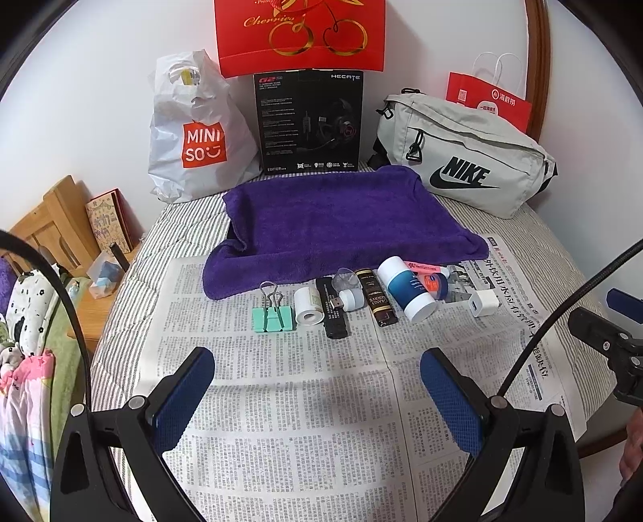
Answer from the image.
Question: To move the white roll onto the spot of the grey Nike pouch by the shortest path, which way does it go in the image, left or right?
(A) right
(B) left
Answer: (A)

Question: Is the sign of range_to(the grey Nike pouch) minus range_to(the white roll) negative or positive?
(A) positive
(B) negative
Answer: (A)

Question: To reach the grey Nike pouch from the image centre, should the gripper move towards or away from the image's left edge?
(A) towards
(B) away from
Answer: (B)

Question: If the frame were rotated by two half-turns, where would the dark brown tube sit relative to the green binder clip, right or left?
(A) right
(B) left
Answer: (A)

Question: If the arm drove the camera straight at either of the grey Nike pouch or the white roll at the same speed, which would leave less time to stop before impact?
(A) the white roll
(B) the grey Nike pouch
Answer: (A)

